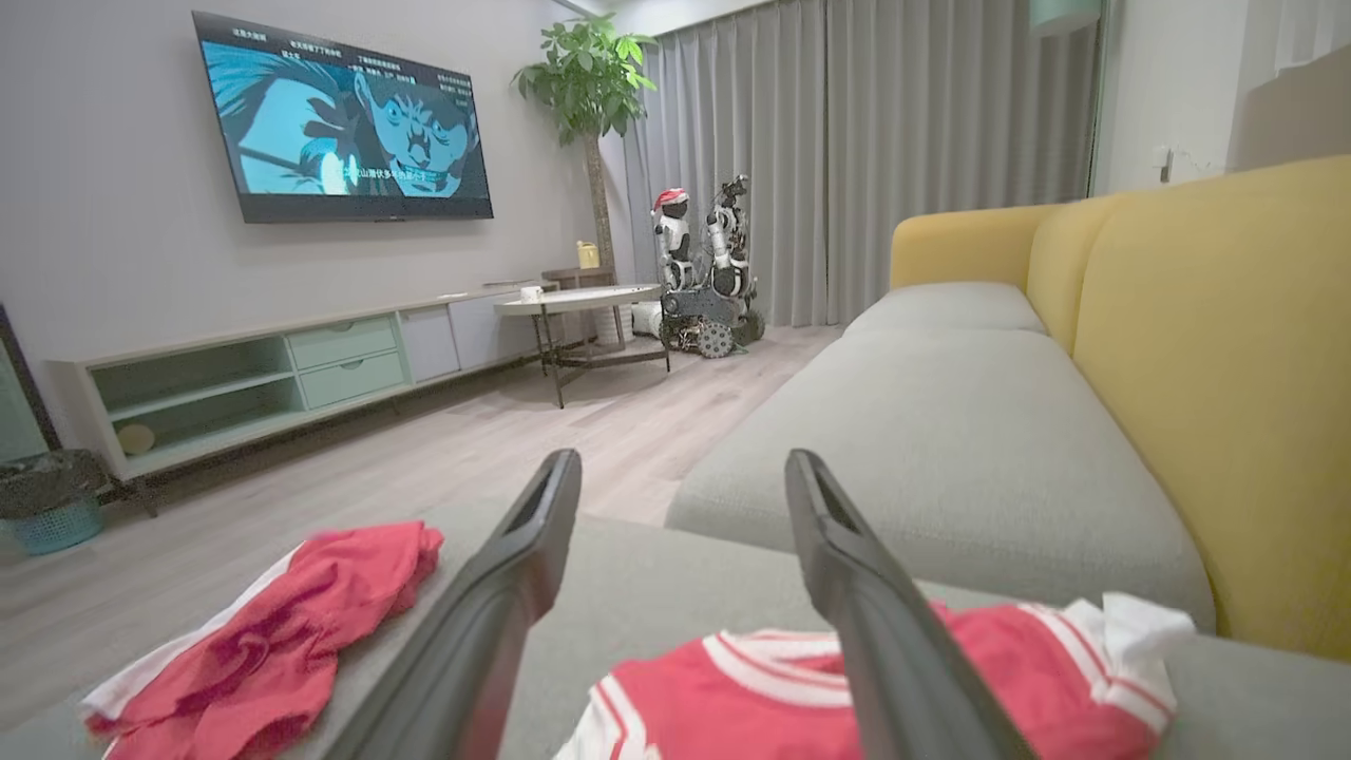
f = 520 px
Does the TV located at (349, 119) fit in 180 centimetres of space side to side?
Yes.
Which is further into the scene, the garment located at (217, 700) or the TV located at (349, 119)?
The TV.
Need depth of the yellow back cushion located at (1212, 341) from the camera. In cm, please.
53.7 centimetres.
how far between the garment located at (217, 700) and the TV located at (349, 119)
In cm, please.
260.6 centimetres.
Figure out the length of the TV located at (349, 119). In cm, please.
116.4 centimetres.
